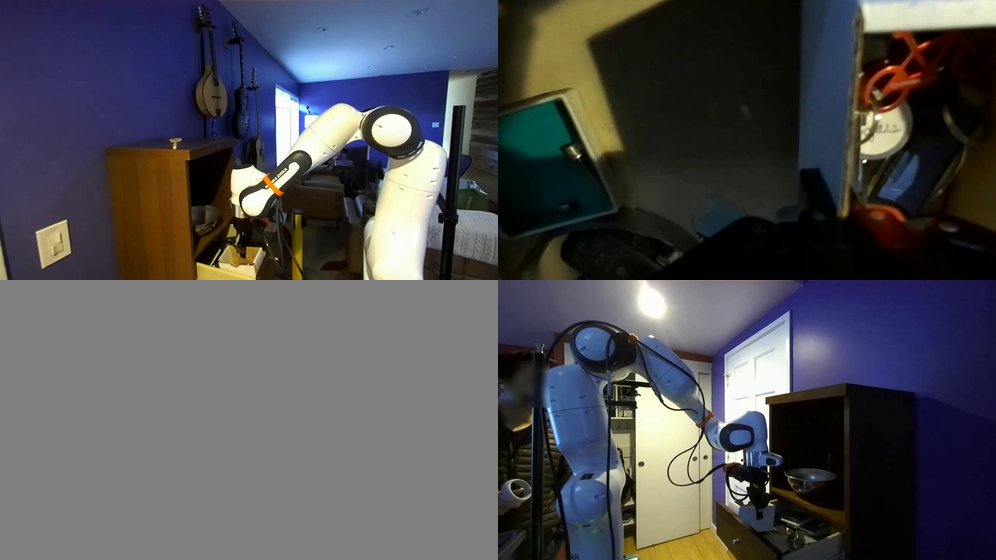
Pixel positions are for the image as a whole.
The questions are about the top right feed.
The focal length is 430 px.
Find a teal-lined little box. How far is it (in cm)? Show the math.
Location: (527, 167)
Edge pixels: (505, 107), (551, 229)
Apparent size = sqrt((551 - 505)**2 + (229 - 107)**2) = 130 px
Physical size ~ 7.2 cm
Distance = focal length * physical size / apparent size = 430 * 7.2 / 130 = 23.8 cm
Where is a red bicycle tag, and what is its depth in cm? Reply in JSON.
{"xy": [903, 77], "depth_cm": 19.8}
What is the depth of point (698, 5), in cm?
21.6
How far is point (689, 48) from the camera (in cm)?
22.4
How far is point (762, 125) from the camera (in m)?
0.241
